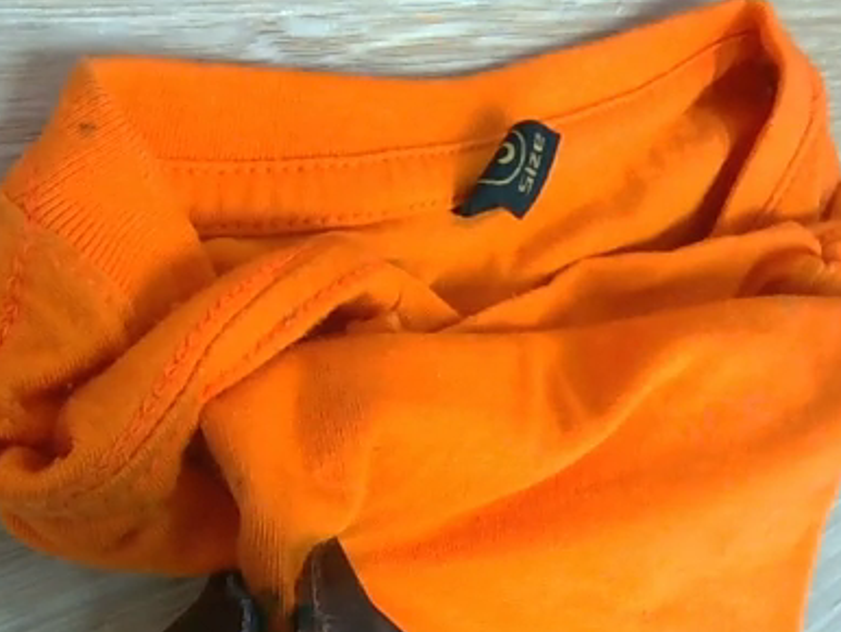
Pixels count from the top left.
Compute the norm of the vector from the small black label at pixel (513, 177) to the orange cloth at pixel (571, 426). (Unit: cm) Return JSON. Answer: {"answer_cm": 4}
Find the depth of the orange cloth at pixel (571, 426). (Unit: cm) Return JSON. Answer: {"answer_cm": 15}
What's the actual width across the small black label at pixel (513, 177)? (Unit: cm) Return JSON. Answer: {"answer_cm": 1}
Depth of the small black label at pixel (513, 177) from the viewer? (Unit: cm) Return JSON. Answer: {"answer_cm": 15}
